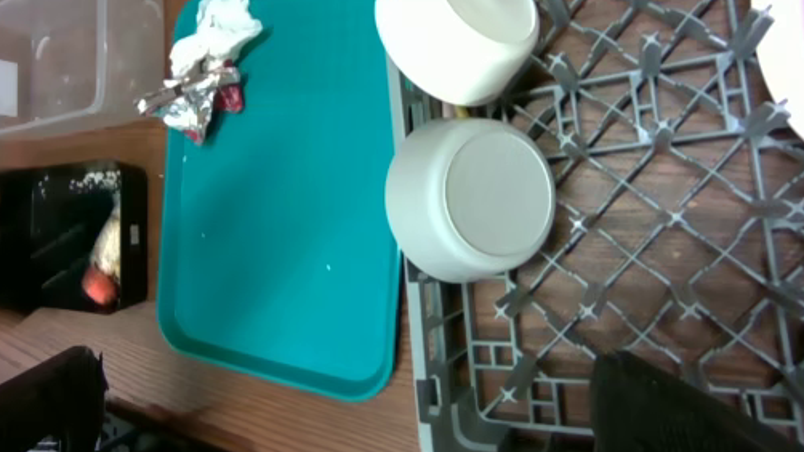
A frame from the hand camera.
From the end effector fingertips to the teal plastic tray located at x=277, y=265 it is 450 mm.
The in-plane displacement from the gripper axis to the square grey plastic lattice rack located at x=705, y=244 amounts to 244 mm right and 112 mm down.
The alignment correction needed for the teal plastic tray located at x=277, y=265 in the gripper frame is 73 mm left and 227 mm down.
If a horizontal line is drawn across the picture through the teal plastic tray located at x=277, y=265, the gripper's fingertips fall below it.
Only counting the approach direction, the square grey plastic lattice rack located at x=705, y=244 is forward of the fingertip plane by 234 mm.
